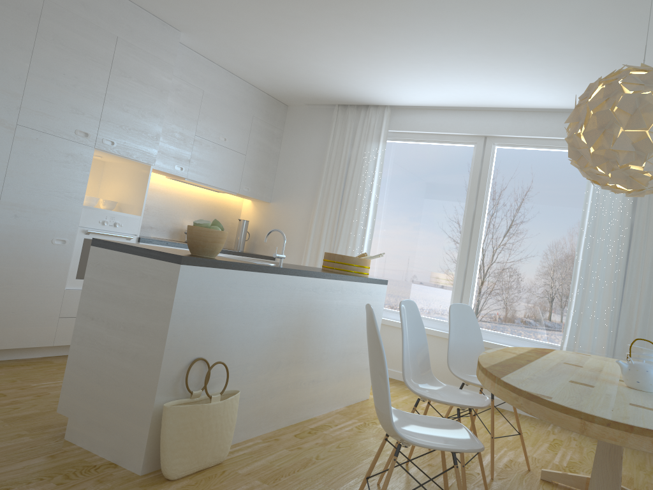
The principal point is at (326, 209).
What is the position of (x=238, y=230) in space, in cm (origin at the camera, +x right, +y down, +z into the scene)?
(-99, 24, 636)

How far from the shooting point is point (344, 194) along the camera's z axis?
19.5 ft

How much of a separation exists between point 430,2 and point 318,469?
9.02 feet

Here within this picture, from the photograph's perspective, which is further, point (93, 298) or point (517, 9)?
point (517, 9)

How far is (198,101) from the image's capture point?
17.4ft

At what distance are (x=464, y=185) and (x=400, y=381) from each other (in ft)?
6.53

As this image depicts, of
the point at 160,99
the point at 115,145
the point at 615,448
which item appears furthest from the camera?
the point at 160,99

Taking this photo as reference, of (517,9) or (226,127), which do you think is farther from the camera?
(226,127)

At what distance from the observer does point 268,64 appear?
5211mm

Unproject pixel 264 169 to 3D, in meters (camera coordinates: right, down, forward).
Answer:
(-0.69, -0.45, 6.33)

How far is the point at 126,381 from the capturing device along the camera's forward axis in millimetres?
2531

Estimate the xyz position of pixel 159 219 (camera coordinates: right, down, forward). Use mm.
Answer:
(-1642, 96, 5559)

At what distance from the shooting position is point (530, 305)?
508 centimetres

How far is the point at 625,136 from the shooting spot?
8.21ft

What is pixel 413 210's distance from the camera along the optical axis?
5748 mm

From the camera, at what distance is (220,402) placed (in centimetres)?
260

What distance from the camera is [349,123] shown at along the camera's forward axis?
6.08 m

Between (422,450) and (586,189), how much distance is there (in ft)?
9.12

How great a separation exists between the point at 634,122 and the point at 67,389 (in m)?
2.88

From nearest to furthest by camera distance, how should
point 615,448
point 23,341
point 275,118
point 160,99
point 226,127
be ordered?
point 615,448 → point 23,341 → point 160,99 → point 226,127 → point 275,118

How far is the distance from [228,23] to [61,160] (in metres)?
1.61

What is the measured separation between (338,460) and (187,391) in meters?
0.95

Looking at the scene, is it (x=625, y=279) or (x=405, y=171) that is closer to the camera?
(x=625, y=279)
